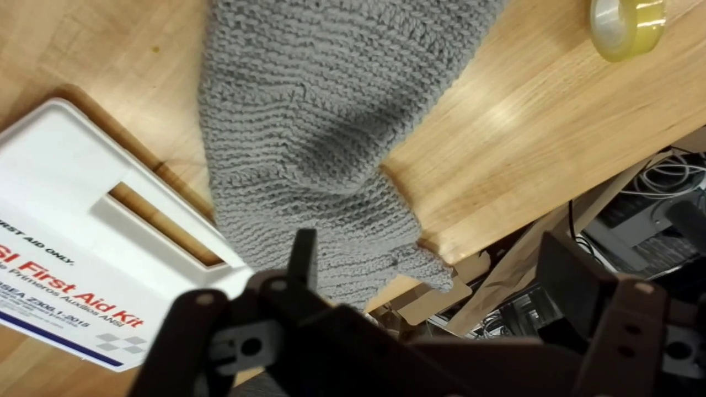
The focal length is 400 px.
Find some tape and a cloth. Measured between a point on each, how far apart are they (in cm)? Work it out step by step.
Tape: pixel (632, 30), depth ≈ 19.7 cm
Cloth: pixel (325, 115), depth ≈ 25.2 cm
Difference across the image ≈ 15.6 cm
Depth difference = 25.2 − 19.7 = 5.5 cm
Distance = √(difference across the image² + depth difference²) = √(15.6² + 5.5²) = 16.5 cm
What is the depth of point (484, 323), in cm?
205.6
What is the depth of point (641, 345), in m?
0.086
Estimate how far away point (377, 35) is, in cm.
21.9
